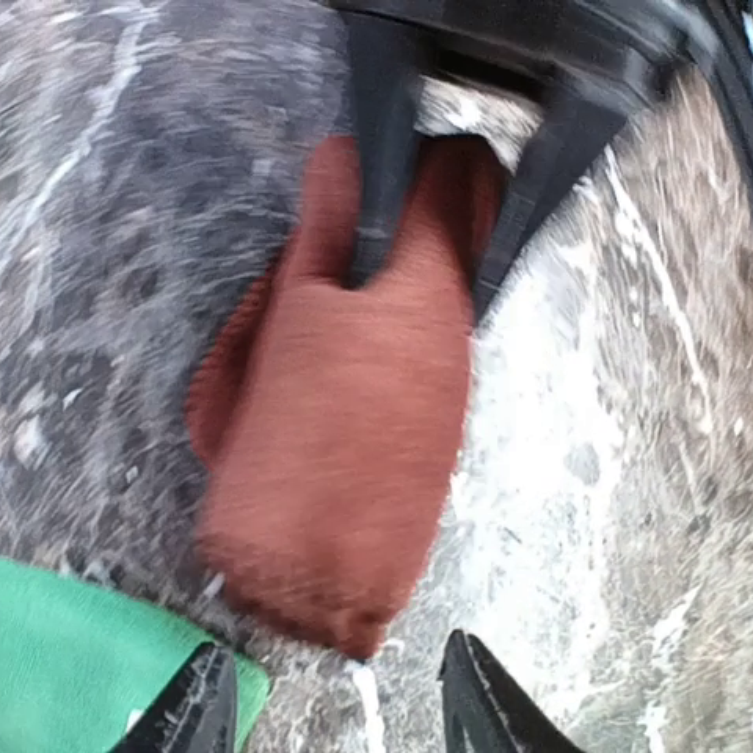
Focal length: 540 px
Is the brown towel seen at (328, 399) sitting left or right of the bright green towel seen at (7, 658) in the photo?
Right.
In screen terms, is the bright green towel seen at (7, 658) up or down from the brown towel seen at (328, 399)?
Down.
